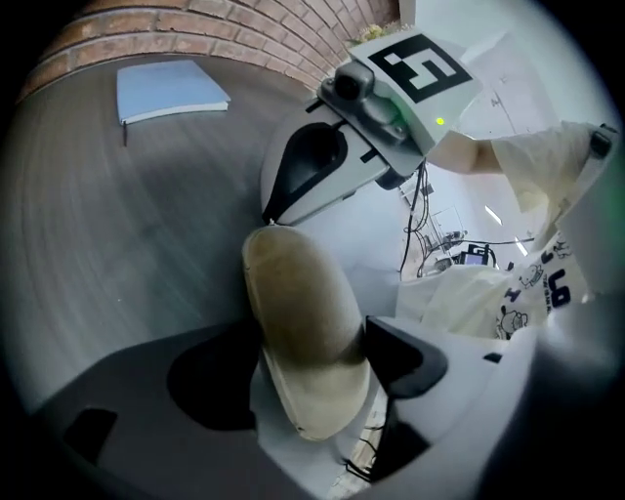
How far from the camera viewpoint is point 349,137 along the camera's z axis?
0.09m

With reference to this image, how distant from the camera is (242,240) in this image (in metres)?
0.12

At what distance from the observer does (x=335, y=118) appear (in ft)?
0.29

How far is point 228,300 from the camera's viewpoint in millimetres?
96

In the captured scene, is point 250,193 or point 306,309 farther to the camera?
point 250,193

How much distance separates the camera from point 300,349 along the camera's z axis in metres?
0.08

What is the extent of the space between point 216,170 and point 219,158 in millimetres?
18

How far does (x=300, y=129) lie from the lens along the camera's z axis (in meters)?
0.10

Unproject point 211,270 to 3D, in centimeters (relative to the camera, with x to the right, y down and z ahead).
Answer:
(-7.4, 1.6, 9.6)

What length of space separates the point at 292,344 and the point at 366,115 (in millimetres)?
164

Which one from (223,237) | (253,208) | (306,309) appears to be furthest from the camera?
(253,208)

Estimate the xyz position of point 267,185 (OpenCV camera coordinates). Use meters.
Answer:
(-0.035, -0.050, 0.108)

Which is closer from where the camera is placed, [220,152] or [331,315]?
[331,315]

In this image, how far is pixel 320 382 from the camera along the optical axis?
0.250 ft

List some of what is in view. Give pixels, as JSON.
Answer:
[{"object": "tan glasses case", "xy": [292, 292]}]

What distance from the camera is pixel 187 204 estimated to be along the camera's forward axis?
9.6 centimetres

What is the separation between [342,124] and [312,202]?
6.6 cm

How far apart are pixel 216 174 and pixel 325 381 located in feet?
0.64
